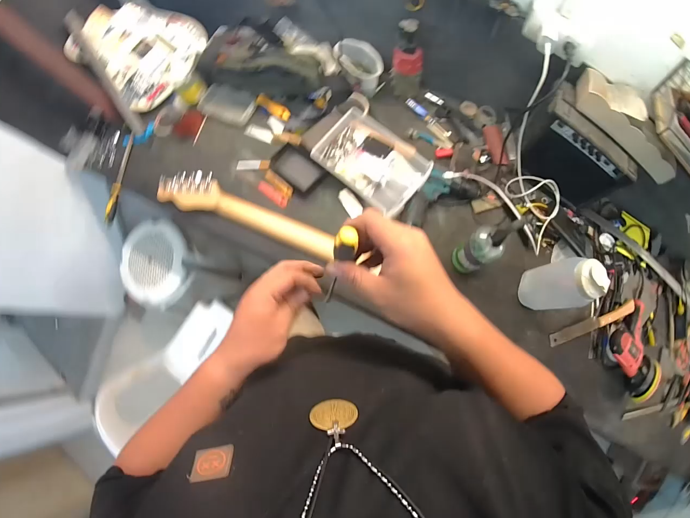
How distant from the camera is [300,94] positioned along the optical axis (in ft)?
2.49

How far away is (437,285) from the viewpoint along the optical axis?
12.58 inches

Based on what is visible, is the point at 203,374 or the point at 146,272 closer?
the point at 203,374

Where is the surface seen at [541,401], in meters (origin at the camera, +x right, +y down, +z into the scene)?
(0.246, 0.160, 0.321)

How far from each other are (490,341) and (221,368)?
298 mm

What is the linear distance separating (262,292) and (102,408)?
775 mm

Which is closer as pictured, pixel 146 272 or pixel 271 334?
pixel 271 334

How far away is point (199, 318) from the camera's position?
107.6cm

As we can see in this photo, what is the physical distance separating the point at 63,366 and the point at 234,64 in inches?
70.31

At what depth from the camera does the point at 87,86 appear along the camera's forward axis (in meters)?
0.67

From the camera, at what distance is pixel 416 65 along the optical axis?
2.304 ft

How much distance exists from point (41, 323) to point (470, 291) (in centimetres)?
219.8

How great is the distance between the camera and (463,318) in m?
0.32

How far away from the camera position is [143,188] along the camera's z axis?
1.09 meters

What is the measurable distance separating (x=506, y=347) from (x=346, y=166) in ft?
1.67

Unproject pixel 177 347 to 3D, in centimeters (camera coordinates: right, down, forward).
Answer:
(-58.4, 31.0, 102.7)

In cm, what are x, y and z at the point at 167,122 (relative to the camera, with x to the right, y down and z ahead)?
(-47.9, -39.8, 77.8)

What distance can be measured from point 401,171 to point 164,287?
2.891 ft

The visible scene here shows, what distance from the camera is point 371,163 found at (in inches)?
27.49

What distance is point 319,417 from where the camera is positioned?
0.28 metres
